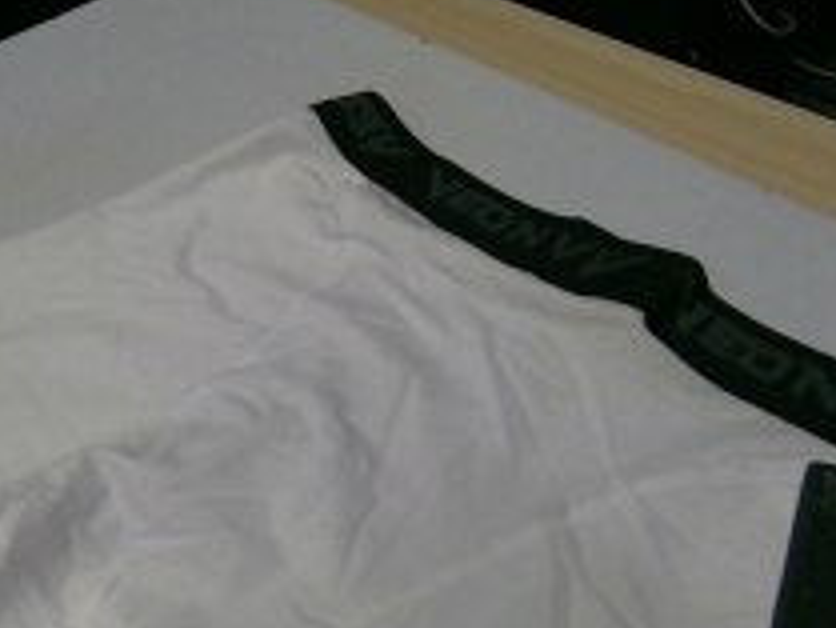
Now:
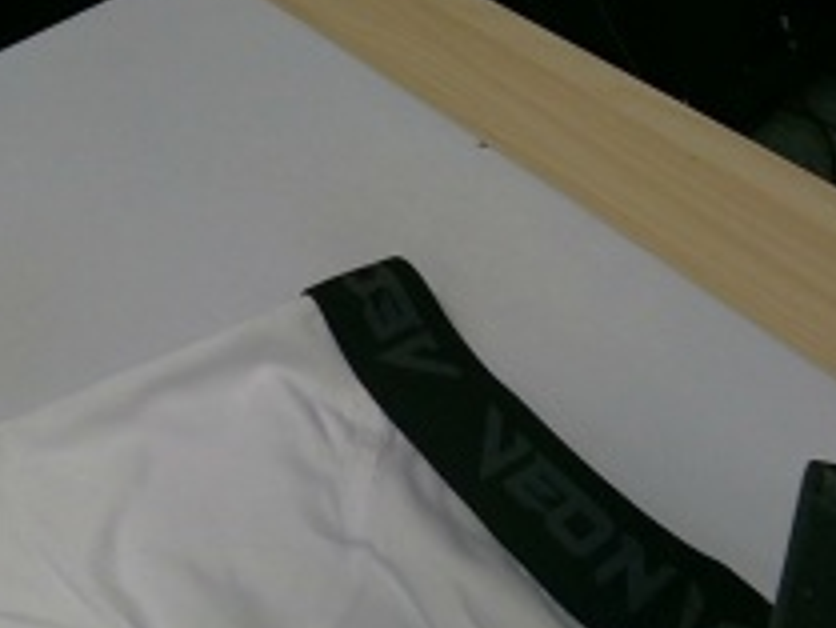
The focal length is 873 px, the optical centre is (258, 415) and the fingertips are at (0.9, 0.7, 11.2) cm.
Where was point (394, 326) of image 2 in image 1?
[368, 127]
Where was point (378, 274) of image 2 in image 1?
[356, 98]
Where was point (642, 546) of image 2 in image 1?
[534, 223]
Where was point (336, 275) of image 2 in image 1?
[328, 99]
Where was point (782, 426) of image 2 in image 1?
[639, 175]
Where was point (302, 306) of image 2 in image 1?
[305, 115]
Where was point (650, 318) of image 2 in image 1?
[541, 121]
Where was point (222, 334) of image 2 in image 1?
[253, 132]
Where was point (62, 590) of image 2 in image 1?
[157, 282]
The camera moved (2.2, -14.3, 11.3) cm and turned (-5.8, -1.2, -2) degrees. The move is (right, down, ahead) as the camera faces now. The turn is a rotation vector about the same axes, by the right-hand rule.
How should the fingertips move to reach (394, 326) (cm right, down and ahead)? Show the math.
Match in image 1: (368, 127)
Lens distortion: small
Corrected for the turn = (368, 127) rotated by (5.8, 1.2, 2) degrees = (403, 29)
Disparity in y = 29 - 326 = -297 px
Pixels from centre = 29 - 415 = -386 px
Depth = (focal length * move down - pixels from centre * move ahead) / disparity = (873 * (-14.3) - (-386) * 11.3) / (-297) = (-12483.9 - (-4361.8)) / (-297) = -8122.1 / (-297) = 27.3 cm
Right of the camera = (x - centre x) * depth / focal length = (394 - 258) * 27.3 / 873 = 4.3 cm
Down from the camera = (y - centre y) * depth / focal length = (326 - 415) * 27.3 / 873 = -2.8 cm
Offset = (right, down, depth) - fingertips = (4.3, -2.8, 27.3) - (0.9, 0.7, 11.2) = (3.4, -3.5, 16.1) cm
Would the fingertips close on that exact spot? no
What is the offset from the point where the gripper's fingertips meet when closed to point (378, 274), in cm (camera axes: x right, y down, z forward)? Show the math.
Match in image 1: (356, 98)
Lens distortion: small
Corrected for the turn = (356, 98) rotated by (5.8, 1.2, 2) degrees = (392, -3)
Disparity in y = -3 - 274 = -277 px
Pixels from centre = -3 - 415 = -418 px
Depth = (focal length * move down - pixels from centre * move ahead) / disparity = (873 * (-14.3) - (-418) * 11.3) / (-277) = (-12483.9 - (-4723.4)) / (-277) = -7760.5 / (-277) = 28.0 cm
Right of the camera = (x - centre x) * depth / focal length = (378 - 258) * 28.0 / 873 = 3.8 cm
Down from the camera = (y - centre y) * depth / focal length = (274 - 415) * 28.0 / 873 = -4.5 cm
Offset = (right, down, depth) - fingertips = (3.8, -4.5, 28.0) - (0.9, 0.7, 11.2) = (2.9, -5.2, 16.8) cm
Would the fingertips close on that exact spot? no
